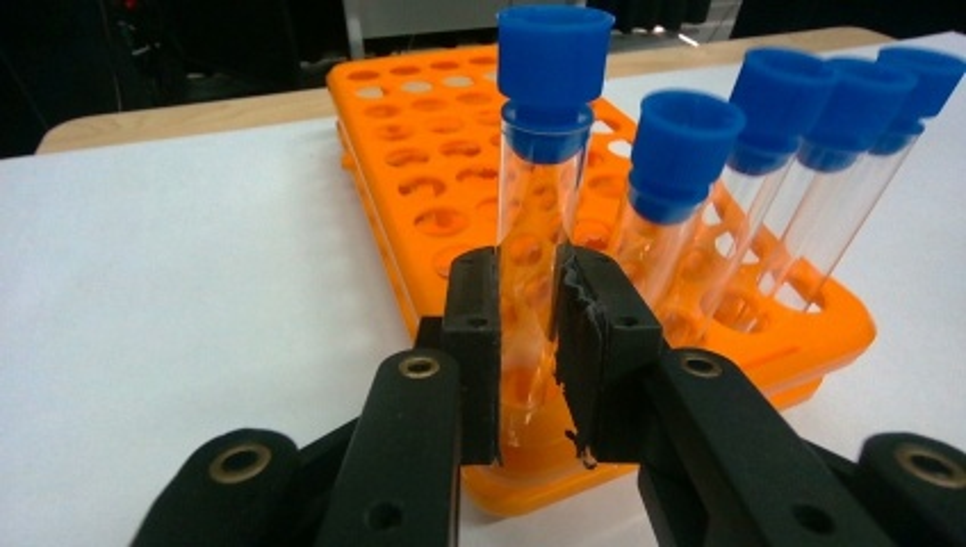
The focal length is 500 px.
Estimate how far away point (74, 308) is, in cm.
19.7
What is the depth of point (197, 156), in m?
0.29
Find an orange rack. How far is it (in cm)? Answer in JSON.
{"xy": [418, 101], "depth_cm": 23.9}
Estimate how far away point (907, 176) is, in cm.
29.2
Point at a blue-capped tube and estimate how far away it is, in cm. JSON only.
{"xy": [698, 119], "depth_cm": 8.2}
